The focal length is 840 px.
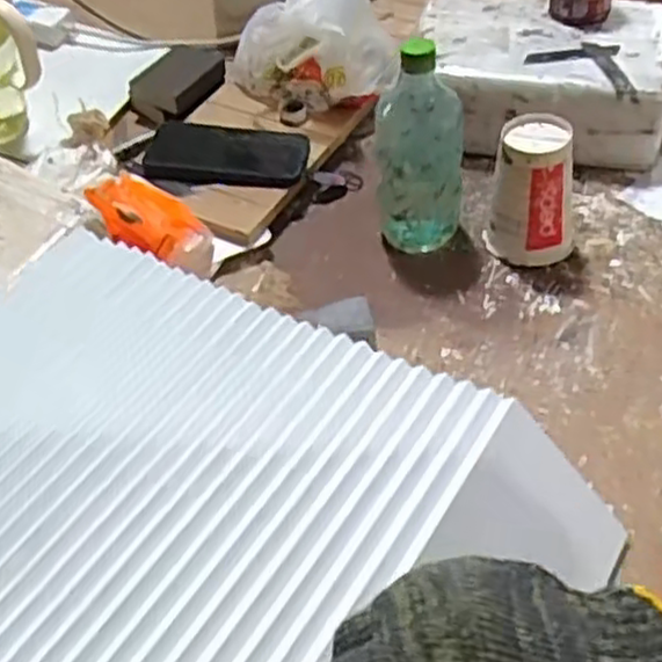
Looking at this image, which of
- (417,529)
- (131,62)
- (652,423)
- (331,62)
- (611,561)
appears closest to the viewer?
(417,529)

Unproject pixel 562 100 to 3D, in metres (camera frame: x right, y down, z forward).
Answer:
(0.229, -0.228, 0.834)

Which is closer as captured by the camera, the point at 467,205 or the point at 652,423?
the point at 652,423

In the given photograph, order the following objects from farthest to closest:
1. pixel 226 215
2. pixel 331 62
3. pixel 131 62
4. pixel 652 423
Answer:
pixel 131 62 → pixel 331 62 → pixel 226 215 → pixel 652 423

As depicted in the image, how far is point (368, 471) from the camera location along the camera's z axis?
559mm

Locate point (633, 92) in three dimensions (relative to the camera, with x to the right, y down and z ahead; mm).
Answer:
(296, -234, 825)

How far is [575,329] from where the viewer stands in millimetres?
751

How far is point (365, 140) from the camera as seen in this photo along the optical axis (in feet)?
3.140

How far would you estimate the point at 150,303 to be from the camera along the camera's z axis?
672 millimetres

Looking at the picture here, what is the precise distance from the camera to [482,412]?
1.878ft

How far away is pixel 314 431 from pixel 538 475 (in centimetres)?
15.5

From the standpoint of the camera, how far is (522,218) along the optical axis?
0.777 meters

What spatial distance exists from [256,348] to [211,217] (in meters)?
0.255

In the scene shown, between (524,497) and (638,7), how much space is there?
2.036 feet

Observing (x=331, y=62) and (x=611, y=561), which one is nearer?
(x=611, y=561)

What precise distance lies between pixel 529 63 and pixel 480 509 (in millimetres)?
510

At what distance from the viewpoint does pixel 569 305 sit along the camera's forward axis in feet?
2.514

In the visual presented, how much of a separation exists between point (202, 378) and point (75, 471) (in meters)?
0.109

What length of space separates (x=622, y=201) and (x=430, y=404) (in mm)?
395

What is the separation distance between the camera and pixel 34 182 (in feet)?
2.579

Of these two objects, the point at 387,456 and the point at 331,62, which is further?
the point at 331,62

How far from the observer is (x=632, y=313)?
2.474ft

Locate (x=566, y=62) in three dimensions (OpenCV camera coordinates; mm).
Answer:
(242, -277, 868)
